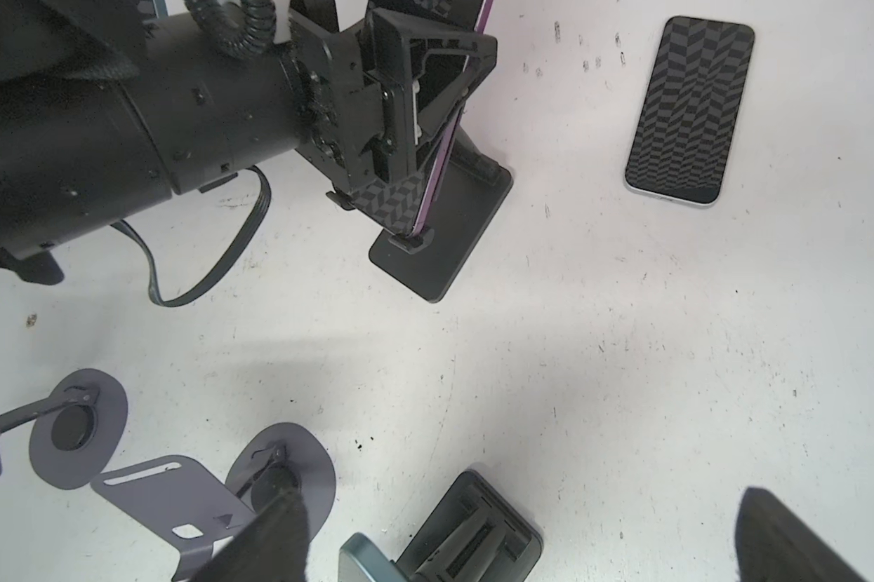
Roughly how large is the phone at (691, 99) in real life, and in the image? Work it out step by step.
Real size ≈ 15.4 cm
Edge pixels: (669, 198), (709, 20)
Size in pixels = √((709 - 669)² + (198 - 20)²) = 182 px
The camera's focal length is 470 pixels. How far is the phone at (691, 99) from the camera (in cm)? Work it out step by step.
Depth = focal length × real size / size in pixels = 470 × 15.4 / 182 = 39.8 cm
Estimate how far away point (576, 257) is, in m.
0.357
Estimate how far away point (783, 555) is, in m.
0.076
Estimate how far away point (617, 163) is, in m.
0.375
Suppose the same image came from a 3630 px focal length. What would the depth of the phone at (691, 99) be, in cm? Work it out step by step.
Depth = focal length × real size / size in pixels = 3630 × 15.4 / 182 = 307.2 cm
